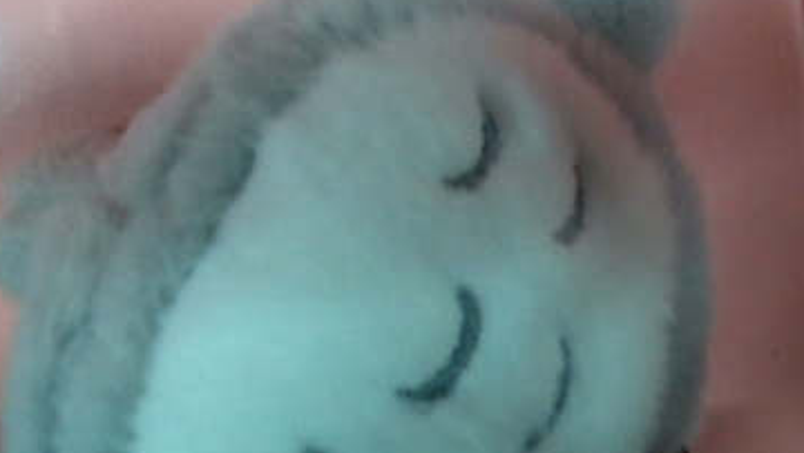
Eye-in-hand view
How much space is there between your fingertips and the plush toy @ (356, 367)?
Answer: 83 mm.
